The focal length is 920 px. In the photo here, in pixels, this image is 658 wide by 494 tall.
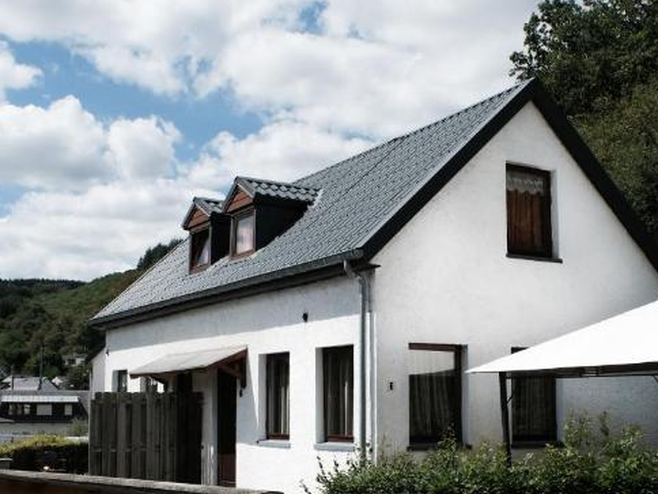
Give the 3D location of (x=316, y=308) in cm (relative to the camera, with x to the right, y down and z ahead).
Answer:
(-20, 95, 1418)

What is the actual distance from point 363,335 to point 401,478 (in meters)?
4.90

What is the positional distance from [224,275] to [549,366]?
26.3ft

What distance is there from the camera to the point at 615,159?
21.8 m

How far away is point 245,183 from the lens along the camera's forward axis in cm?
1772

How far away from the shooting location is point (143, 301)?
20384 mm

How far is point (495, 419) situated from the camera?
543 inches

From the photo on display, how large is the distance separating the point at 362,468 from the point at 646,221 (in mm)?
13275

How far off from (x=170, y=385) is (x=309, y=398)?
5.27 metres

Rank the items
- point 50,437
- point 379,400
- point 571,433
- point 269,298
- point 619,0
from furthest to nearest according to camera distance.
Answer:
point 619,0 → point 50,437 → point 269,298 → point 379,400 → point 571,433

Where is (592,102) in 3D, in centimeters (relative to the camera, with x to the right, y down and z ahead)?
(983, -537, 3505)

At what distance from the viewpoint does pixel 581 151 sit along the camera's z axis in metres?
16.0

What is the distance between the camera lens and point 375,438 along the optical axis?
42.1 ft

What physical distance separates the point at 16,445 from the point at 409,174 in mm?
13024

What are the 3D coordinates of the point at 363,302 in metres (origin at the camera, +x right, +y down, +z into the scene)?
(0.49, 0.80, 13.16)

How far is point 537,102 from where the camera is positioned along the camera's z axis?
1550 cm

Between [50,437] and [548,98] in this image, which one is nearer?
[548,98]

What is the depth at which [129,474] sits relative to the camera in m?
16.2

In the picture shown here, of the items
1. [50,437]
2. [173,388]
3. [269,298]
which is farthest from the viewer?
[50,437]

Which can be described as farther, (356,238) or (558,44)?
(558,44)

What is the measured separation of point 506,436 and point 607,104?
23.2m

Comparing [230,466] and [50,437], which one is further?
[50,437]

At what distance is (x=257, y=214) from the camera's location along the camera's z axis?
17.5 metres
